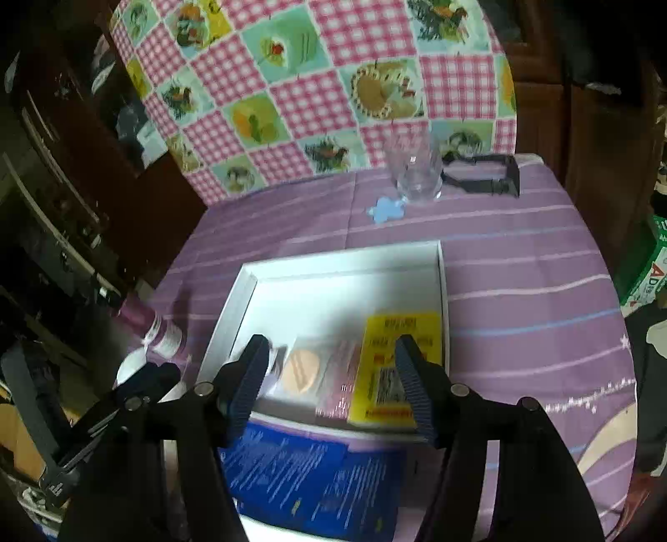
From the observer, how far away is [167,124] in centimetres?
42.5

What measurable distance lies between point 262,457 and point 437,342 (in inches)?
7.49

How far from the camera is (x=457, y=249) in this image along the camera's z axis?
28.6cm

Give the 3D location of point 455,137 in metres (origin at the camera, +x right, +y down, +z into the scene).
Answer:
(0.223, -0.245, 0.369)

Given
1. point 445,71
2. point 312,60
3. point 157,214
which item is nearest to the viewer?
point 445,71

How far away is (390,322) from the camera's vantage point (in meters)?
0.220

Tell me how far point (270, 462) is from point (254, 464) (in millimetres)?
16

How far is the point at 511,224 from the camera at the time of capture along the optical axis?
27.2 centimetres

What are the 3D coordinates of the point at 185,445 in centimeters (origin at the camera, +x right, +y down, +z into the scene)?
(-3.8, 4.5, 4.8)

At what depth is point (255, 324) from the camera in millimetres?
331

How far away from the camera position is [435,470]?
154 mm

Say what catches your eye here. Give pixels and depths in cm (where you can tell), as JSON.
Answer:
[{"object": "yellow packet", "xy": [375, 350], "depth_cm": 20.5}, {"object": "black clip", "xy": [488, 172], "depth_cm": 34.6}, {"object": "white shallow box", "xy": [342, 260], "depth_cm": 31.1}, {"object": "clear packet", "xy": [301, 369]}, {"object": "clear glass", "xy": [415, 170]}, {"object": "blue printed packet", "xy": [300, 471], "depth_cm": 16.7}]

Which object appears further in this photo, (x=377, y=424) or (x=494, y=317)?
(x=494, y=317)

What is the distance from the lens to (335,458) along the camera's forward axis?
0.591 ft

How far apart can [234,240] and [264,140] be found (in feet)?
0.712

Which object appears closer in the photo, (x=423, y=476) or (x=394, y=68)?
(x=423, y=476)

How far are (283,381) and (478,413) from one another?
23.5 centimetres

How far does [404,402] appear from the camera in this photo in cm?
16.8
